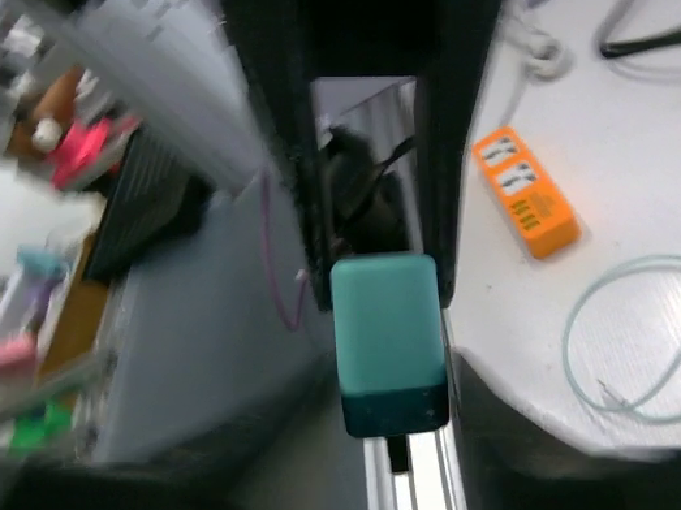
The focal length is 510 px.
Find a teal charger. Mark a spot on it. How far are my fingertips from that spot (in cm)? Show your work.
Where the fingertips would meet: pixel (390, 361), depth: about 14.9 cm
Teal charger: pixel (386, 294), depth: about 12.2 cm
Forward = object depth - fingertip depth = 12.2 - 14.9 = -2.7 cm
Right of the fingertips: about 0.0 cm
Down from the fingertips: about -1.9 cm
Distance = sqrt(forward^2 + right^2 + down^2) = sqrt((-2.7)^2 + 0.0^2 + (-1.9)^2) = 3.3 cm
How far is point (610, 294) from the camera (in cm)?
42.0
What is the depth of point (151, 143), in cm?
108.6
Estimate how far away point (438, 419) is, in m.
0.125
